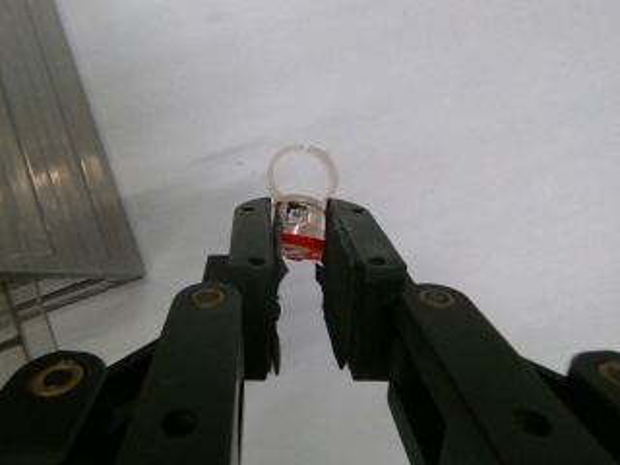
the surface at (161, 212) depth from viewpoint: 0.15 metres
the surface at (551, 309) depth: 0.16 metres
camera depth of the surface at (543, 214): 0.17 metres
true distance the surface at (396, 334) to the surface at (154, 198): 0.10 metres
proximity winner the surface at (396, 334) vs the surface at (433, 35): the surface at (396, 334)
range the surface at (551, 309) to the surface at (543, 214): 0.04 metres
